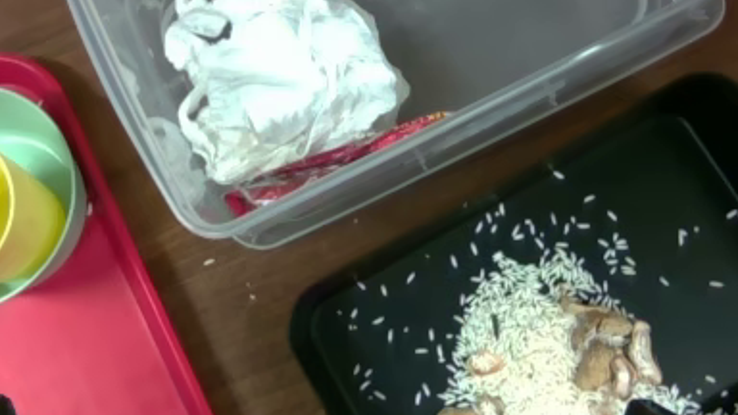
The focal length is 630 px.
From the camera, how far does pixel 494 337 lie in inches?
13.61

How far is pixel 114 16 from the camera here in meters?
0.311

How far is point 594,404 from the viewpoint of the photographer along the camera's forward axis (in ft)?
1.114

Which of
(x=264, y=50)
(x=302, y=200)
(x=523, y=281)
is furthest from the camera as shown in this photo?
(x=523, y=281)

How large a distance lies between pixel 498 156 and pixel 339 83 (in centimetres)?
10.4

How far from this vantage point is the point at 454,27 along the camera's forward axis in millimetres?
374

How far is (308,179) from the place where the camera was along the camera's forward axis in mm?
333

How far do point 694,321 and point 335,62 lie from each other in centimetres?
23.9

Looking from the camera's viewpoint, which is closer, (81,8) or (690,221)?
(81,8)

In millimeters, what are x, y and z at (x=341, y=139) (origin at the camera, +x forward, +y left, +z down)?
(335, 16, -37)

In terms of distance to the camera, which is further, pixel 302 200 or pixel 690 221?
pixel 690 221

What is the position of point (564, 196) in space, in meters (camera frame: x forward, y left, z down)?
(0.360, -0.109, -0.006)

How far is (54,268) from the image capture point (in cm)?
31.7

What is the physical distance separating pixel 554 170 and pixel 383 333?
0.438 feet

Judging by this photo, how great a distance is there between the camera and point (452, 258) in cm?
35.2

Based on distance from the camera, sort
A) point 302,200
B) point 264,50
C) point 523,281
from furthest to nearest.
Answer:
point 523,281 → point 264,50 → point 302,200

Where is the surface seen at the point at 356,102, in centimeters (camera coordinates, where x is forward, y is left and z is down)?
(32.6, 0.7, -5.5)

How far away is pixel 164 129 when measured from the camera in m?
0.302

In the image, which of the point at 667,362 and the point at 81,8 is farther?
the point at 667,362

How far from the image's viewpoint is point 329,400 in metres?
0.336

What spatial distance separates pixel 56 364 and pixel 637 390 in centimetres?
31.5

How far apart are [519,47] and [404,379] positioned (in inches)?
7.97

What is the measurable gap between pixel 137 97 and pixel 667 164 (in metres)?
0.289
